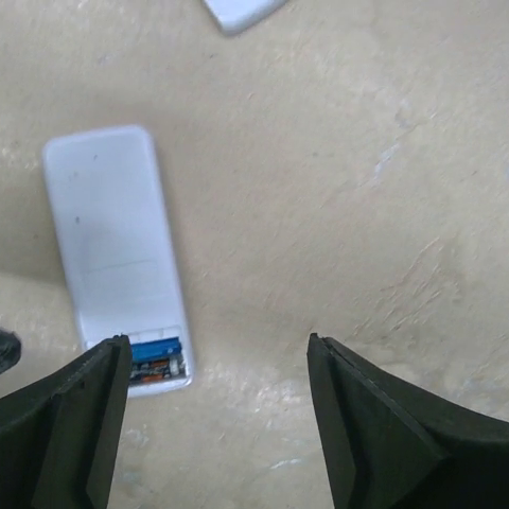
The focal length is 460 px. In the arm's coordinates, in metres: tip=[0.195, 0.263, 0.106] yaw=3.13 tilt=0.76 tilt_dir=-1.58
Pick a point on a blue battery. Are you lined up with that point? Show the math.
Blue battery: at (159, 349)
Where the gripper would land if lowered straight down: (222, 301)
Error right in the image ≈ -0.031 m
Error up in the image ≈ -0.022 m
Image right, in the arm's axes = (cos(yaw), sin(yaw)) = (cos(3.13), sin(3.13)) = (-1.000, 0.012)
Image up, in the arm's axes = (-sin(yaw), cos(yaw)) = (-0.012, -1.000)
Move = error right * image right + error up * image up = -0.031 * (-1.000, 0.012) + (-0.022) * (-0.012, -1.000) = (0.031, 0.022) m
Target = tip + move = (0.195, 0.263) + (0.031, 0.022) = (0.226, 0.285) m
Length of the move = sqrt(0.031^2 + 0.022^2) = 0.038 m
Lined up (within 0.02 m)? 0.038 >= 0.02, so no
